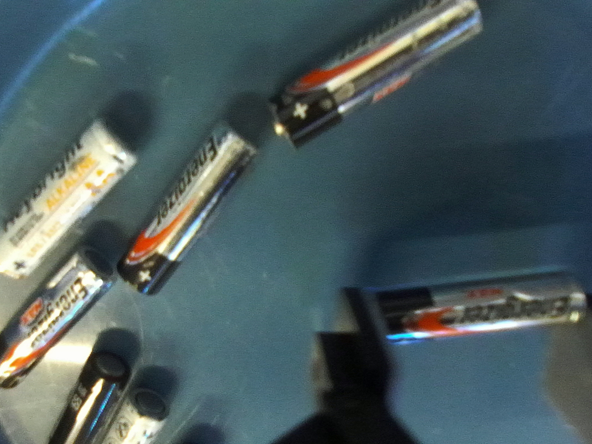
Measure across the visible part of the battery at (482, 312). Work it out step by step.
Real span ≈ 1.3 cm
Endpoints: (479, 280), (485, 331)
Span in the image = sqrt((485 - 479)^2 + (331 - 280)^2) = 51 px
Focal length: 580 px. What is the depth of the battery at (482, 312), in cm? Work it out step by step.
Distance = focal length * real span / span in the image = 580 * 1.3 / 51 = 14.8 cm
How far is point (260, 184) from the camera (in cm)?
15.9
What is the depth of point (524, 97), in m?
0.147
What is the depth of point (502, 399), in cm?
18.4
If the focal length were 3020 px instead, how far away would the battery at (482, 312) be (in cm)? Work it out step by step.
Distance = focal length * real span / span in the image = 3020 * 1.3 / 51 = 77.0 cm
